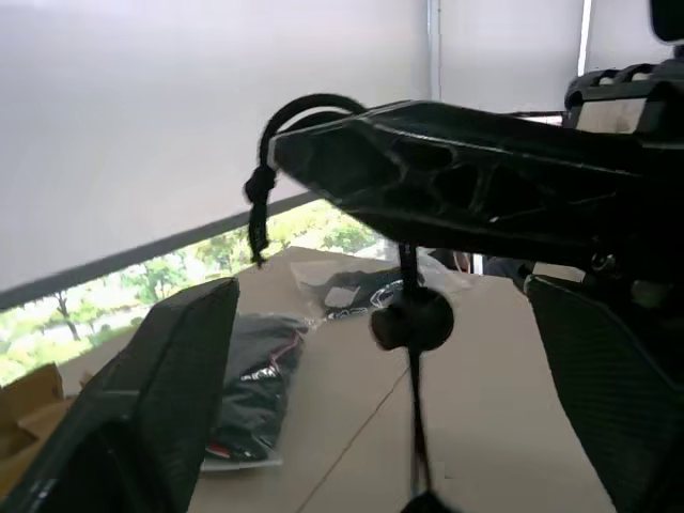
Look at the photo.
What's the distance from my viewpoint to point 260,355? Reply in plain English.
Answer:
The depth of point 260,355 is 43.7 centimeters.
Please verify whether the lens is less than 80 centimeters from point 261,451. Write 1 for yes and 0 for no.
Answer:
1
What's the range from the camera to point 315,341? Reply in plain English.
Answer:
Looking through the camera, point 315,341 is about 53.7 centimeters away.
Which sits further from the lens, point 363,124 or point 362,453? Reply in plain English.
Answer:
Between point 362,453 and point 363,124, the one lying at greater depth is point 362,453.
Measure point 363,124 to point 261,451, straight line. Reply in plain English.
Answer:
Point 363,124 and point 261,451 are 32.8 centimeters apart.
So which is further, point 415,193 or point 331,331? Reply in plain English.
Answer:
Of point 415,193 and point 331,331, the one farther from the camera is point 331,331.
Estimate, in the real 3D scene, the distance from point 260,355 to point 315,341. Reply in plain English.
Answer:
In the real scene, point 260,355 and point 315,341 are separated by 11.2 centimeters, point to point.
How much is the distance from point 362,453 to point 331,331? Reply in plain English.
Answer:
The segment joining point 362,453 and point 331,331 has a length of 22.1 centimeters.
